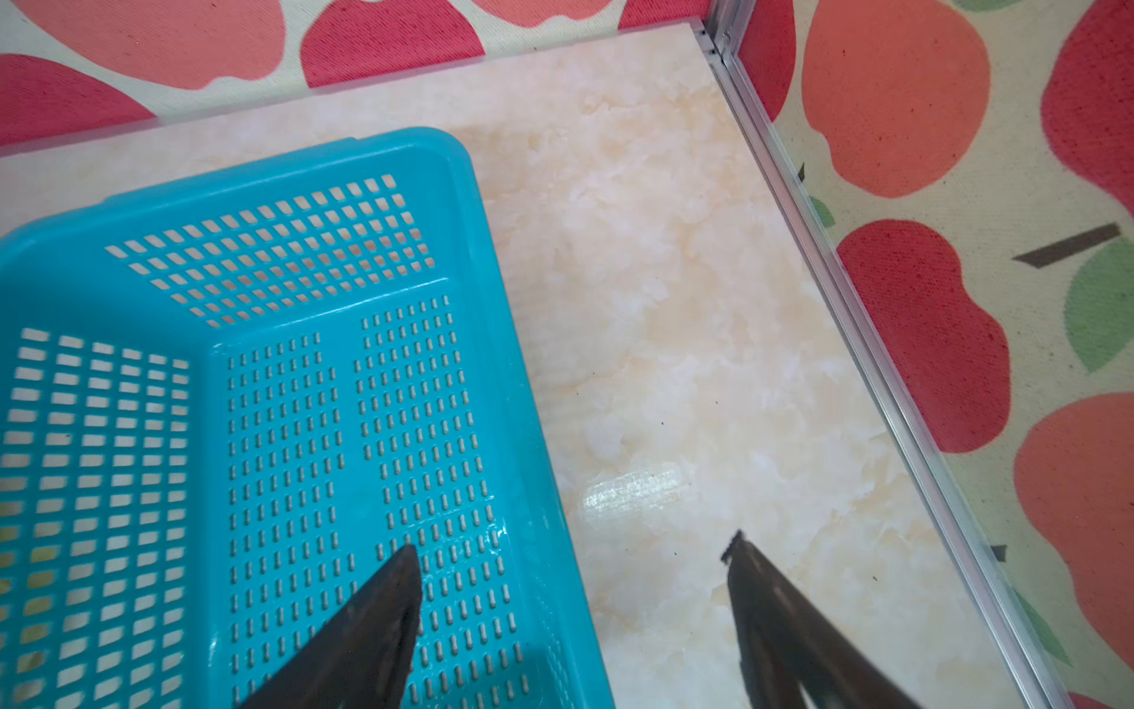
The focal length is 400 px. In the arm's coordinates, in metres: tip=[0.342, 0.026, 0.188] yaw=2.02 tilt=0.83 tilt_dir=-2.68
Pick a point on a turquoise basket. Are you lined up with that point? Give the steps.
Turquoise basket: at (269, 412)
Going straight down, the gripper lands at: (569, 539)
Gap right in the picture ≈ -0.218 m
Gap up in the picture ≈ 0.071 m
Picture right, in the arm's axes = (cos(yaw), sin(yaw)) = (cos(2.02), sin(2.02)) = (-0.434, 0.901)
Picture up, in the arm's axes = (-sin(yaw), cos(yaw)) = (-0.901, -0.434)
Move = gap right × picture right + gap up × picture up = -0.218 × (-0.434, 0.901) + 0.071 × (-0.901, -0.434) = (0.031, -0.227) m
New position = tip + move = (0.342, 0.026) + (0.031, -0.227) = (0.373, -0.201) m
Distance to move = √(0.031² + (-0.227)²) = 0.229 m
Lined up (within 0.02 m)? 0.229 ≥ 0.02, so no
